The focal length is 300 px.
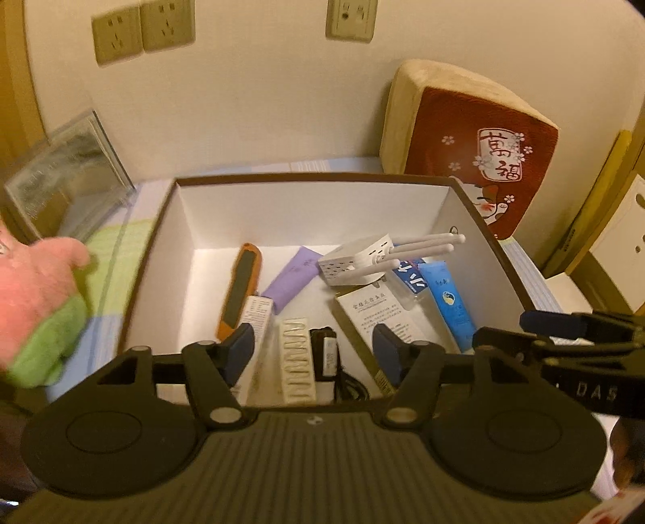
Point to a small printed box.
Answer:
(256, 319)

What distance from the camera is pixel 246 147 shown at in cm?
51.8

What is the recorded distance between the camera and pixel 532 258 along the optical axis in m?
1.288

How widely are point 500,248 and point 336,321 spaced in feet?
0.644

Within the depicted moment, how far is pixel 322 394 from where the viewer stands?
26.4 cm

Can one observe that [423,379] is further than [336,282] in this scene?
No

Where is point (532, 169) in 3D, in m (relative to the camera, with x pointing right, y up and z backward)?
(0.323, 0.128, -0.345)

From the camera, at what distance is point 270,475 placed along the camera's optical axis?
0.043m

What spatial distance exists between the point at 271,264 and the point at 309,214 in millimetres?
80

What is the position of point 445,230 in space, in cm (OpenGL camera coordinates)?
(17.4, 3.3, -37.1)

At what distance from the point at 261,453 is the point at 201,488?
0.014 metres

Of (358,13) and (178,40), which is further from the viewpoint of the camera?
(358,13)

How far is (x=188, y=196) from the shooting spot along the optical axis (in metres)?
0.324

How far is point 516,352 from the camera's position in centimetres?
13.1

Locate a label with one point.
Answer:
(327, 351)

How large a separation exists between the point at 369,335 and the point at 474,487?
25.1 cm

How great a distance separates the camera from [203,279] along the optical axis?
0.359m

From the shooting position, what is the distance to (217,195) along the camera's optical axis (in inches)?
12.97

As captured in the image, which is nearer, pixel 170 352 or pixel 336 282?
pixel 170 352
